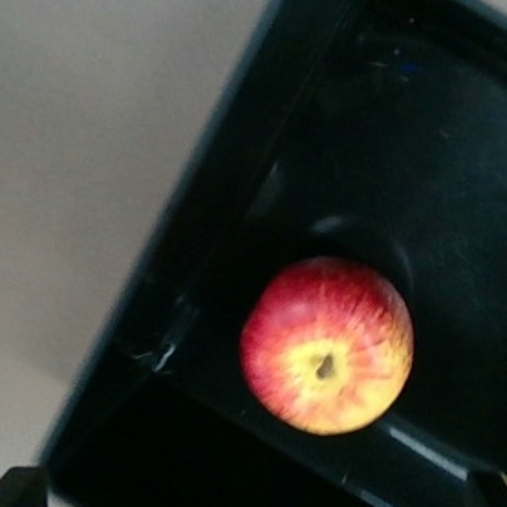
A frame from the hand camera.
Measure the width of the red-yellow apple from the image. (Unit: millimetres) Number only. 67
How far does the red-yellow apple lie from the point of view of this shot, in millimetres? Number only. 280
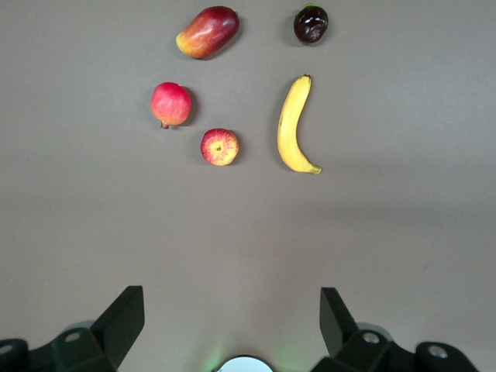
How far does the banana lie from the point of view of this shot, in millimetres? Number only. 586
